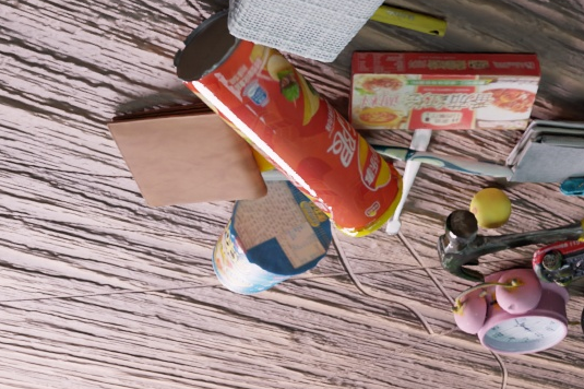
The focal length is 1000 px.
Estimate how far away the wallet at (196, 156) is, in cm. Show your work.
Opposite edges: (108, 125), (265, 192)
Real size across the line of sight ~ 14.9 cm
Size in pixels = sqrt((265 - 108)**2 + (192 - 125)**2) = 171 px
Distance = focal length * real size / size in pixels = 1000 * 14.9 / 171 = 87.1 cm
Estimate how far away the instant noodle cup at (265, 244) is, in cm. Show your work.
Opposite edges: (214, 273), (323, 212)
Real size across the line of sight ~ 12.0 cm
Size in pixels = sqrt((323 - 214)**2 + (273 - 212)**2) = 125 px
Distance = focal length * real size / size in pixels = 1000 * 12.0 / 125 = 96.0 cm
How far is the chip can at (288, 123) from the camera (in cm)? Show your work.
Opposite edges: (192, 32), (390, 217)
Real size across the line of sight ~ 21.6 cm
Size in pixels = sqrt((390 - 192)**2 + (217 - 32)**2) = 271 px
Distance = focal length * real size / size in pixels = 1000 * 21.6 / 271 = 79.7 cm
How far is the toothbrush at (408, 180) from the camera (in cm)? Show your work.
Opposite edges: (424, 128), (388, 234)
Real size across the line of sight ~ 10.5 cm
Size in pixels = sqrt((424 - 388)**2 + (234 - 128)**2) = 112 px
Distance = focal length * real size / size in pixels = 1000 * 10.5 / 112 = 93.8 cm
